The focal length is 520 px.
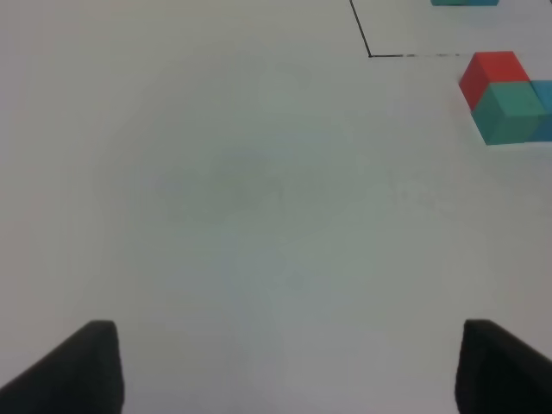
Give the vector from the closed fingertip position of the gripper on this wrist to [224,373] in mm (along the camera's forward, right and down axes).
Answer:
(215, -40, 75)

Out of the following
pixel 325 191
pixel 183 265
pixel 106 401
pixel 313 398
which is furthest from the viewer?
pixel 325 191

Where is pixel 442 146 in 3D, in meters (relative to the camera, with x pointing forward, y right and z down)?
(0.476, 0.146, -0.058)

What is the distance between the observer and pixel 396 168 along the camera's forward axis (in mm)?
456

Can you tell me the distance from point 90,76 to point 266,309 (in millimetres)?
276

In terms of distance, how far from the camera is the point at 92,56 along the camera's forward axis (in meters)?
0.49

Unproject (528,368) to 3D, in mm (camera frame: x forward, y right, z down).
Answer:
(96, 45, 29)

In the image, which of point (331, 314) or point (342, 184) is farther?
point (342, 184)

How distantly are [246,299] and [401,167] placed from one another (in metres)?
0.18

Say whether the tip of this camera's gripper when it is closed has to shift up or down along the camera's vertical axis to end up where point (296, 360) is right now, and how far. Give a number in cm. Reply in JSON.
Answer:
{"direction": "down", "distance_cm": 7.0}

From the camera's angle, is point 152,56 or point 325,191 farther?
point 152,56

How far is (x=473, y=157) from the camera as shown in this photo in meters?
0.47

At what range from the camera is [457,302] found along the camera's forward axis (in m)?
0.39

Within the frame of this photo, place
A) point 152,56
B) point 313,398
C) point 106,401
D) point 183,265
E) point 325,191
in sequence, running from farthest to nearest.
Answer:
1. point 152,56
2. point 325,191
3. point 183,265
4. point 313,398
5. point 106,401

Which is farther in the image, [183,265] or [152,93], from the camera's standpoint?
[152,93]

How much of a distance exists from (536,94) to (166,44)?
0.35m

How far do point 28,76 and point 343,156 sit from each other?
0.29 m

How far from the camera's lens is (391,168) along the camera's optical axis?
45.5 cm

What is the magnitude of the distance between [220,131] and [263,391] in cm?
22.6

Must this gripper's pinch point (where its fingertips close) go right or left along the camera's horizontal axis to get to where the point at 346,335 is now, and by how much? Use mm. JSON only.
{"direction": "right", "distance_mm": 42}

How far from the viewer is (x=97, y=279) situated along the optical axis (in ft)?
1.21

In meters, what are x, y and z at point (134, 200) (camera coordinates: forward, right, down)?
(0.409, -0.114, -0.008)

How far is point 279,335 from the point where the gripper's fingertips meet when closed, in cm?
24.0

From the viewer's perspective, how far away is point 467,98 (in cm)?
51.2

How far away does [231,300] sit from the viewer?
0.37 metres

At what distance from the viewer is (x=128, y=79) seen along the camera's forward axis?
0.48 m

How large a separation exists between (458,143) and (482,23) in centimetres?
19.3
